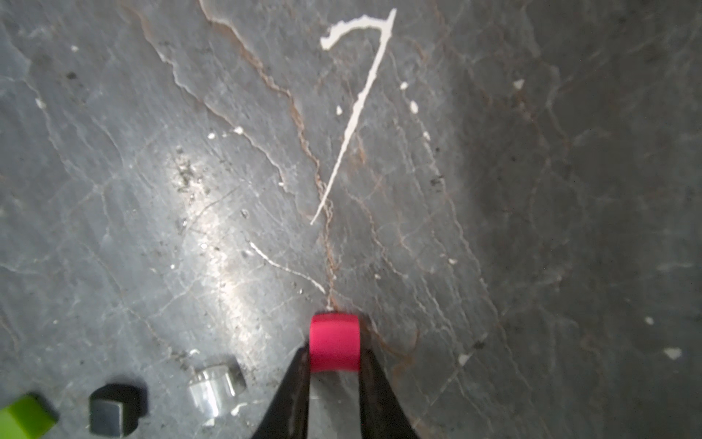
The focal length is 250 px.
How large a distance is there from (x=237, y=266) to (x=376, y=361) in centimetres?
6.0

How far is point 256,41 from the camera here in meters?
0.080

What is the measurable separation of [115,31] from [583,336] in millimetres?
194

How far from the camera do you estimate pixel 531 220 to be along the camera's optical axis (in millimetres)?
87

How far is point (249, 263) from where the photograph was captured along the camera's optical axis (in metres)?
0.092

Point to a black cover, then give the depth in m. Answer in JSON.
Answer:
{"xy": [114, 412], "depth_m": 0.095}

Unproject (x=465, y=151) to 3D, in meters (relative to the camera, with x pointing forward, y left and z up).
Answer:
(0.084, -0.043, 0.022)

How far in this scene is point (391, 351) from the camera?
0.096 metres

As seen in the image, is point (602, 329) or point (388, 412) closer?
point (388, 412)

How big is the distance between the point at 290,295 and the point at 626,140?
0.412 feet

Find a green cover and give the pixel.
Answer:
[22, 417]

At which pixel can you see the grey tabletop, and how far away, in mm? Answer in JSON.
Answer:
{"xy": [152, 191], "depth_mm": 89}

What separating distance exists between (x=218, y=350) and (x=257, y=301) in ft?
0.084

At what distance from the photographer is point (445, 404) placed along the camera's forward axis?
0.099 meters

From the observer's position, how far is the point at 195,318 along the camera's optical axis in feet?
0.314

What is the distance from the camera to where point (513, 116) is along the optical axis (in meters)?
0.082

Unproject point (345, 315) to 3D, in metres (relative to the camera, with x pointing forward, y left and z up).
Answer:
(0.092, -0.002, -0.033)

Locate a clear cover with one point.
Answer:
(216, 383)

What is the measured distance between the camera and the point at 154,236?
0.091 metres

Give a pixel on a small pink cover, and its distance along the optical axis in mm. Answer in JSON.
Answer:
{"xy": [333, 342], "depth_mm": 88}

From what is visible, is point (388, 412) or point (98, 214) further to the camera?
point (98, 214)

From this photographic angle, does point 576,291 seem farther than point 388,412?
Yes
